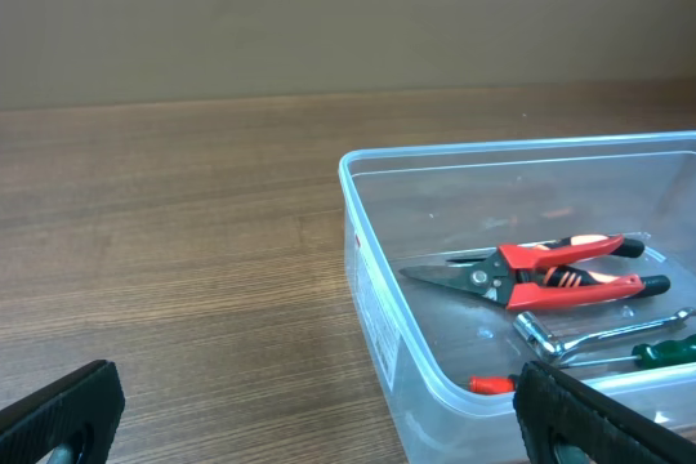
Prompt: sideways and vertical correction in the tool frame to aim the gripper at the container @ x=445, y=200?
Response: Go 0.095 m to the right and 0.047 m down.

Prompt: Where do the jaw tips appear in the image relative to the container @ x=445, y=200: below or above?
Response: The jaw tips appear below the container @ x=445, y=200 in the image.

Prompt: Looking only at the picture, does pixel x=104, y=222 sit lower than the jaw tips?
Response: No.

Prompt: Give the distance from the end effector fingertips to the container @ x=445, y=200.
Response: Looks like 0.254 m.

